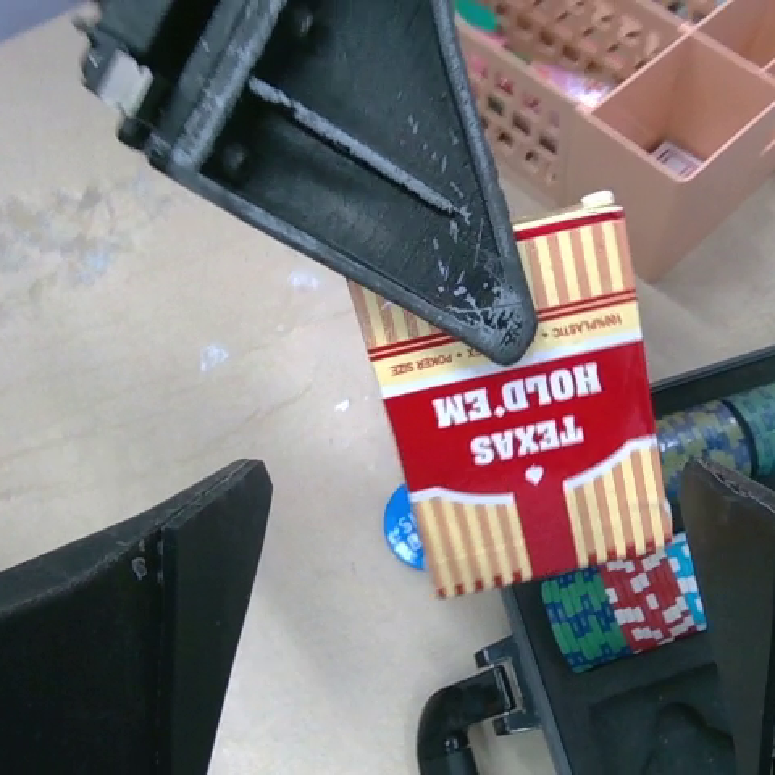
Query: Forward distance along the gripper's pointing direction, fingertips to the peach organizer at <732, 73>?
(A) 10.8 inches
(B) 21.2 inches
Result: (A)
